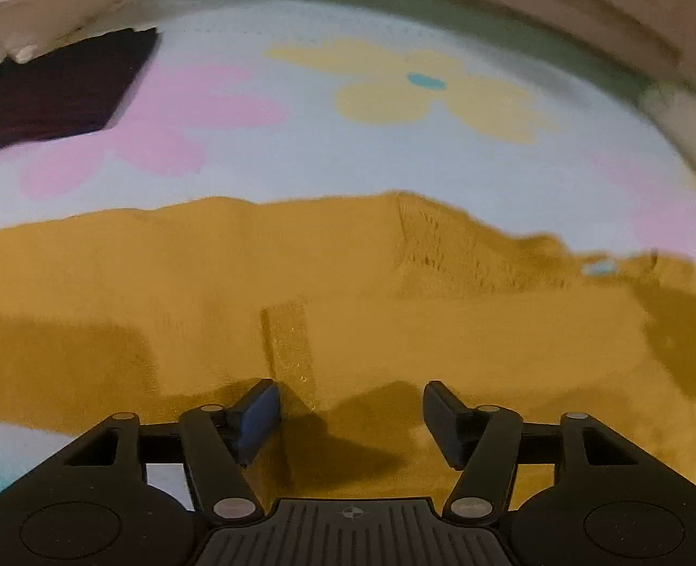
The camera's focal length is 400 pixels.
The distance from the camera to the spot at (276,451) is 0.143 m.
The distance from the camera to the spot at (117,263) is 0.176 m.
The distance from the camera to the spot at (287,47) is 0.407 m.
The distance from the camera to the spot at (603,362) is 0.184 m.
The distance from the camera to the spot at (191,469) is 0.071 m.
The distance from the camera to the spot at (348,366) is 0.163 m.
